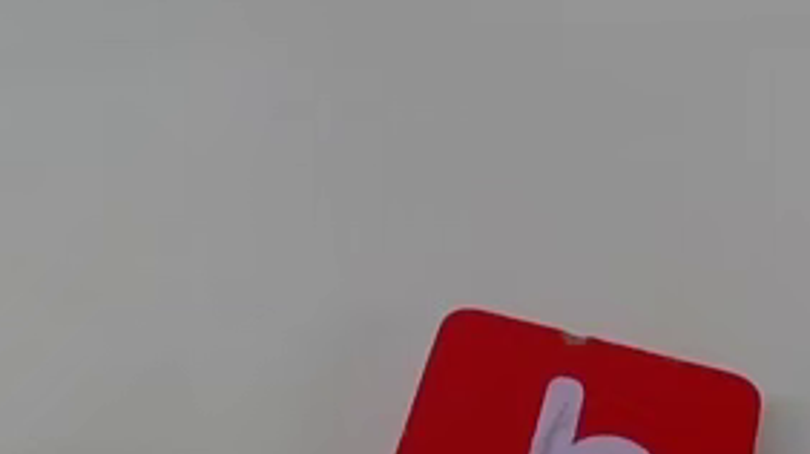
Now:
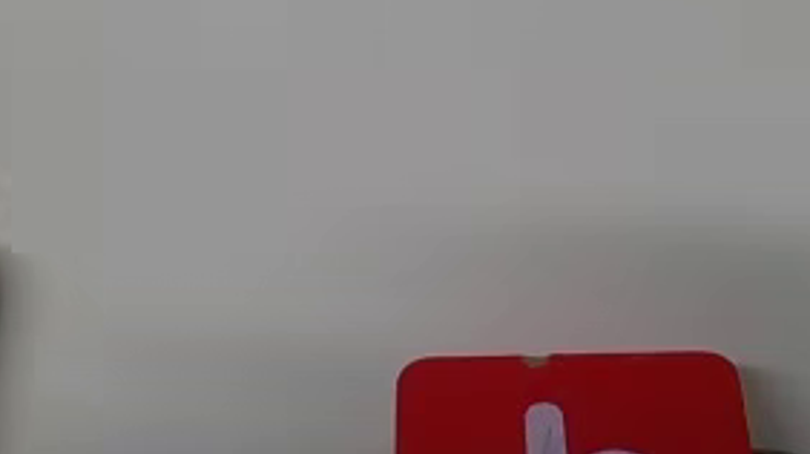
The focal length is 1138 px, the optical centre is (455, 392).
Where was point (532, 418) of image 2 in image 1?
moved
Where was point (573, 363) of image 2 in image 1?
moved
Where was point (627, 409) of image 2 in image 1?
moved
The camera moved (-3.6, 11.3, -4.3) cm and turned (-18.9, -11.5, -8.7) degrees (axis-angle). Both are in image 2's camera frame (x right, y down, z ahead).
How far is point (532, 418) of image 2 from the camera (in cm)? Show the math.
Same point in image 1: it moved, so can't triangulate
Depth by eye ≈ 9.8 cm
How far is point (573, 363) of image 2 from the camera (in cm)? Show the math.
Same point in image 1: it moved, so can't triangulate
Depth by eye ≈ 10.1 cm
